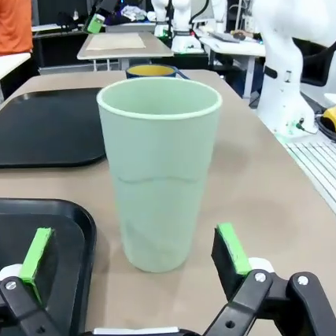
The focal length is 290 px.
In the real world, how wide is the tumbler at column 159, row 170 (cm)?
I'd put it at 7.2 centimetres.
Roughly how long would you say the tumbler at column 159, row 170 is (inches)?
About 6.5 inches.
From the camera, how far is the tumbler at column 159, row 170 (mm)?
About 181 millimetres from the camera.
